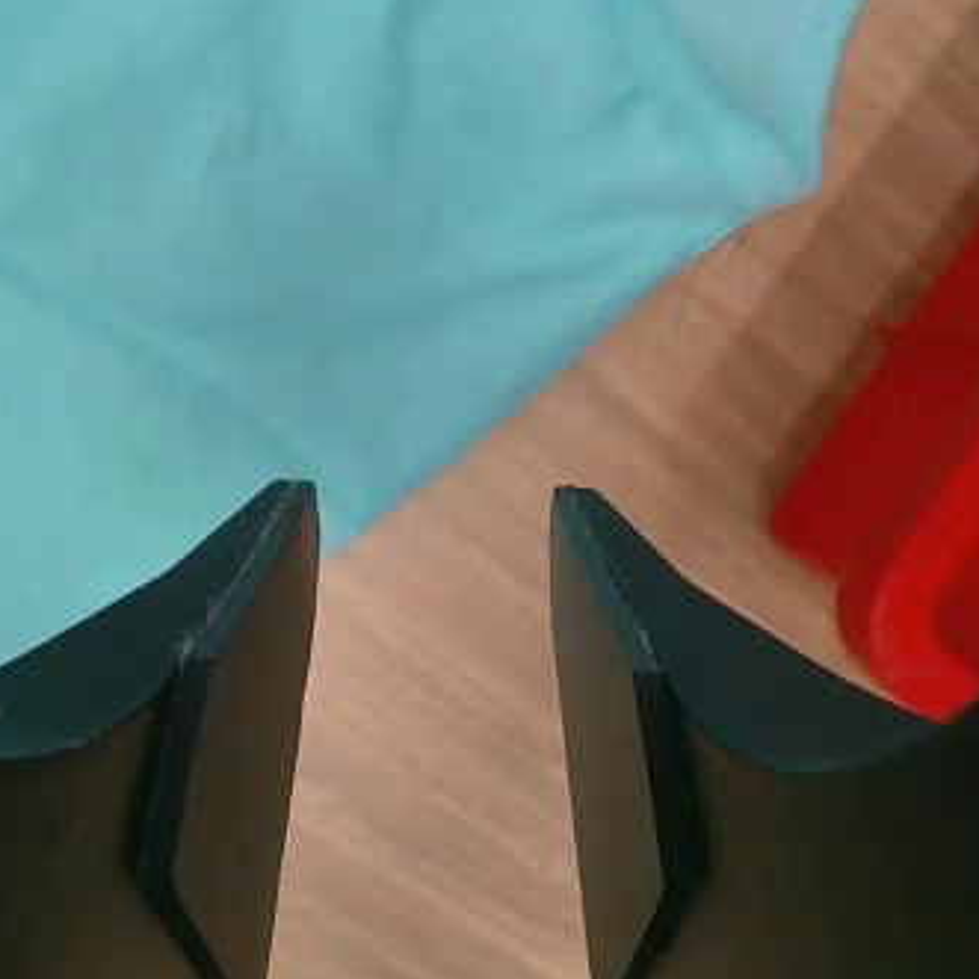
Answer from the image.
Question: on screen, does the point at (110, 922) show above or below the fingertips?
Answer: below

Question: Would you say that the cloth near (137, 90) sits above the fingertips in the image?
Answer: yes

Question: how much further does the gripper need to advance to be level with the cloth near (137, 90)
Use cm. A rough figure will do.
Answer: 13 cm

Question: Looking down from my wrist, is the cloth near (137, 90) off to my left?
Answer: yes

